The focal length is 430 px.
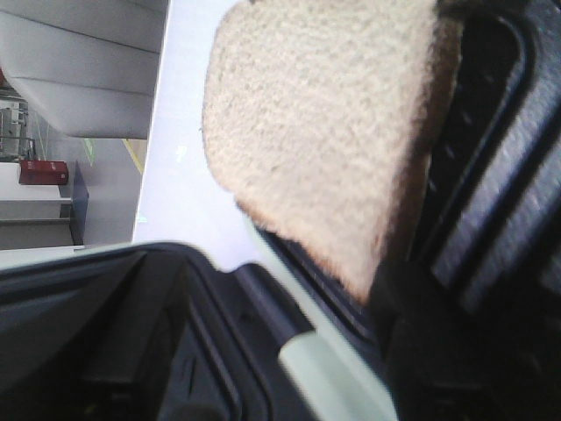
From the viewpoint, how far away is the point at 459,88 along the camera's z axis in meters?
0.13

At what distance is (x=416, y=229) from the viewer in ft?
0.47

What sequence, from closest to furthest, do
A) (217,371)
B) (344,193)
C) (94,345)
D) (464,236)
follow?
1. (94,345)
2. (464,236)
3. (344,193)
4. (217,371)

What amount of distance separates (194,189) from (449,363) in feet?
1.26

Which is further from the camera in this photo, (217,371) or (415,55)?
(217,371)

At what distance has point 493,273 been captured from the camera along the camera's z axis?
122mm

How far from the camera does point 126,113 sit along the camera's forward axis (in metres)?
1.18

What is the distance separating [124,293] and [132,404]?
2.6 centimetres

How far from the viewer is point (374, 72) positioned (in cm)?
13.7

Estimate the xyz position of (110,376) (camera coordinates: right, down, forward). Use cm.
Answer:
(-2.9, 3.1, 7.3)

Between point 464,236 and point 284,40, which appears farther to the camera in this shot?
point 284,40

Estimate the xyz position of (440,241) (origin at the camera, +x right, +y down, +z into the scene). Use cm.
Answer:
(5.0, 1.6, 13.5)

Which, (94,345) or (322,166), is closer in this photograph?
(94,345)

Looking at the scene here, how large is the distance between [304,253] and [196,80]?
0.30m

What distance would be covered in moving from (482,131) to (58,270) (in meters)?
0.18

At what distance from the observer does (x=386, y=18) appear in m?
0.13

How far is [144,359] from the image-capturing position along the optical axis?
0.08m

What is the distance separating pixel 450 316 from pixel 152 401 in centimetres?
6.3

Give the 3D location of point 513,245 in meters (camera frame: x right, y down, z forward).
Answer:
(0.063, 0.015, 0.117)

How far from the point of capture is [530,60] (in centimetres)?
11.2

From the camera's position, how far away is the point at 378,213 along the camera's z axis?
13.8cm

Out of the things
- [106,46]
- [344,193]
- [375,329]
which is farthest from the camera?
[106,46]

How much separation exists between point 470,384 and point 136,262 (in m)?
0.08
